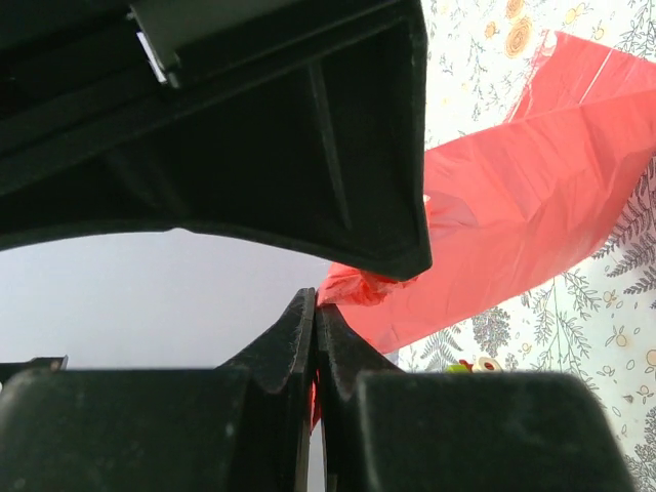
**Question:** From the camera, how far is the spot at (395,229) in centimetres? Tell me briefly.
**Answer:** The camera is separated from the spot at (395,229) by 11.7 centimetres.

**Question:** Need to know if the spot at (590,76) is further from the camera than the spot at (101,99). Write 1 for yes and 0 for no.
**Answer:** 1

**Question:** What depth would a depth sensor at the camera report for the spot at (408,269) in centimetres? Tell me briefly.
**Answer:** The spot at (408,269) sits 12.6 centimetres from the camera.

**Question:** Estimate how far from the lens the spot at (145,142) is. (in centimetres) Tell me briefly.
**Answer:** The distance from the camera to the spot at (145,142) is 7.3 centimetres.

